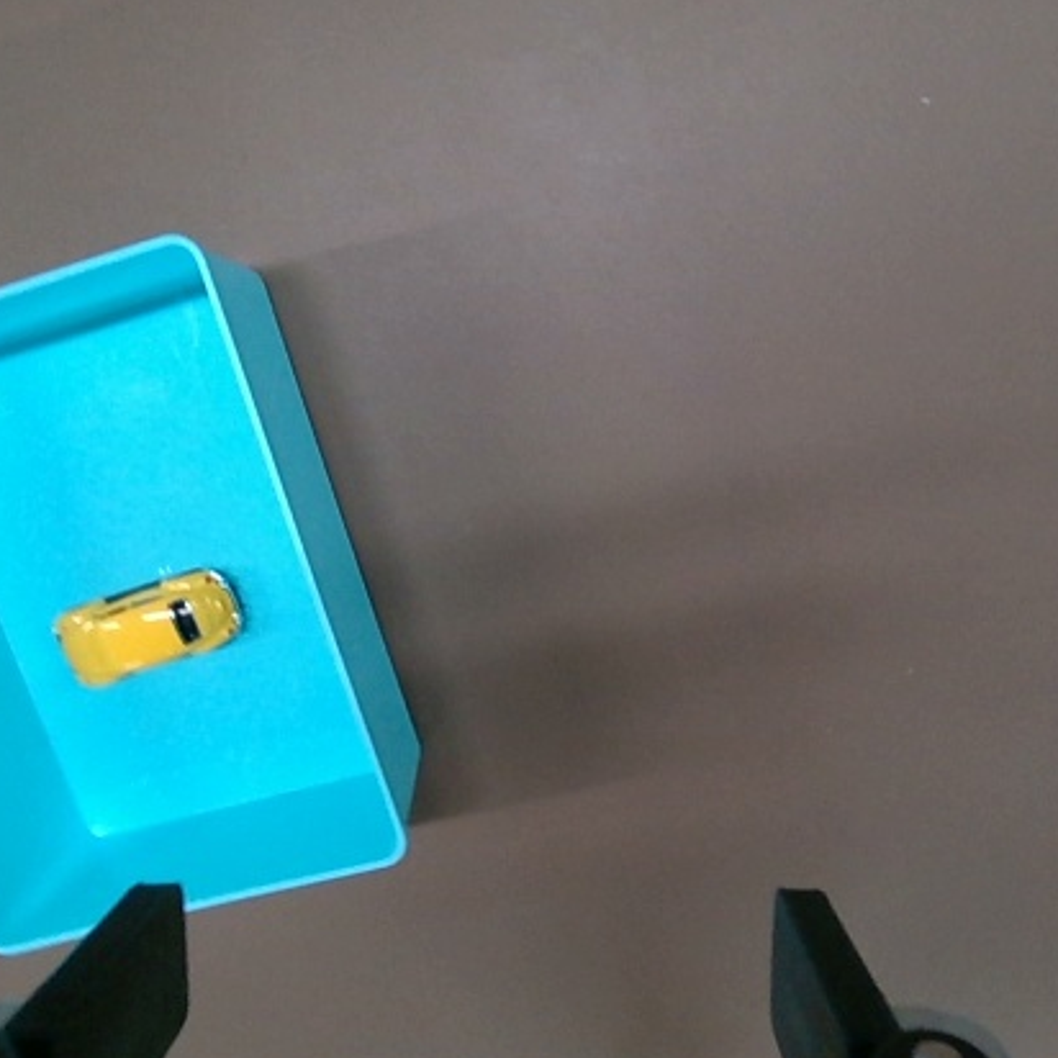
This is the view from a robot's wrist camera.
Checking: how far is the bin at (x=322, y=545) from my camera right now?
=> 50.3 centimetres
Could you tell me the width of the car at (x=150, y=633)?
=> 4.4 centimetres
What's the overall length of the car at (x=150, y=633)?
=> 10.1 centimetres
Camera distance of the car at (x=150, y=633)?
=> 54.5 centimetres
